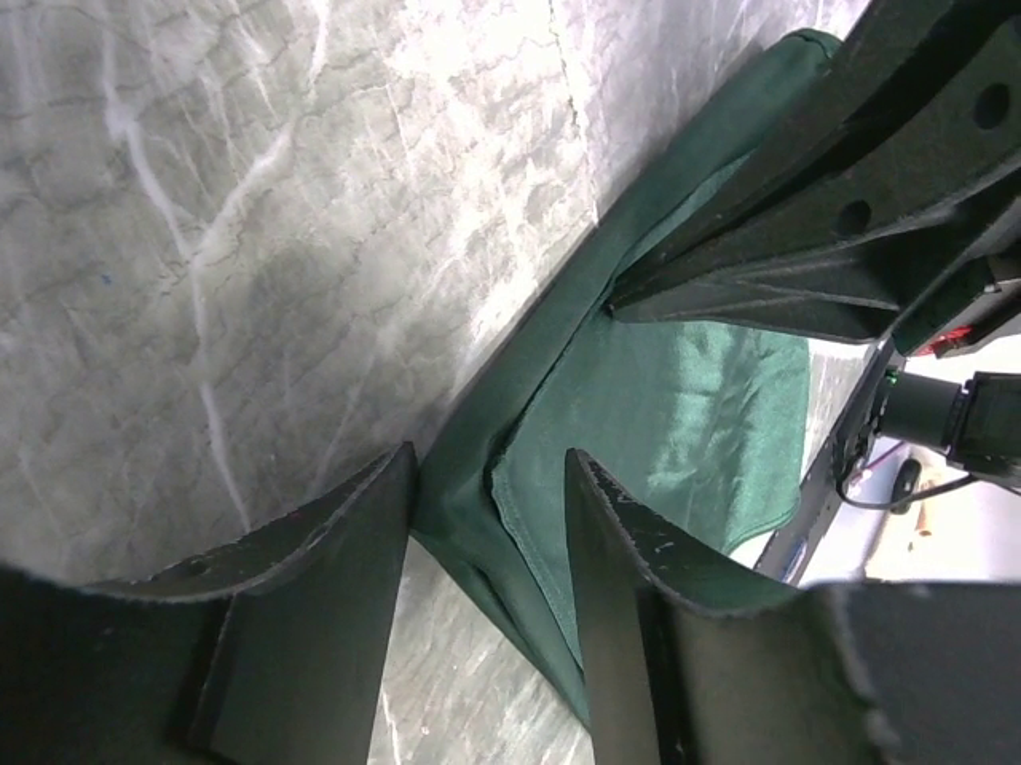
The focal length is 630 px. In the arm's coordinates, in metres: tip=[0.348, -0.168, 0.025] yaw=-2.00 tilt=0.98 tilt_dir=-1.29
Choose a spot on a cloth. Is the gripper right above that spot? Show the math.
Cloth: pixel (487, 517)
Where the gripper would land: (442, 444)
Offset right in the image ≈ 0.011 m
Offset up in the image ≈ -0.024 m
Image right, in the arm's axes = (cos(yaw), sin(yaw)) = (cos(-2.00), sin(-2.00)) = (-0.416, -0.909)
Image up, in the arm's axes = (-sin(yaw), cos(yaw)) = (0.909, -0.416)
Move = offset right × image right + offset up × image up = 0.011 × (-0.416, -0.909) + (-0.024) × (0.909, -0.416) = (-0.026, 0.000) m
Target = tip + move = (0.348, -0.168) + (-0.026, 0.000) = (0.322, -0.168) m
Distance to move = √((-0.026)² + 0.000²) = 0.026 m
Lined up (within 0.02 m)? 0.026 ≥ 0.02, so no
